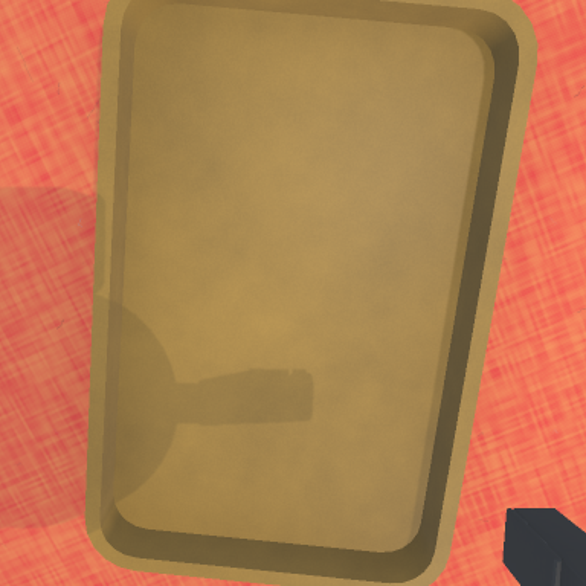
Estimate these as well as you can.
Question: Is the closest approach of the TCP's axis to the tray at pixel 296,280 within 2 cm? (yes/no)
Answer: No

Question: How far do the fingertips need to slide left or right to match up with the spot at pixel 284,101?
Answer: Right: 1.6 cm

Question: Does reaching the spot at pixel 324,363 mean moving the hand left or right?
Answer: Right

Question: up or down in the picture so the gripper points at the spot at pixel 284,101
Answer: Up

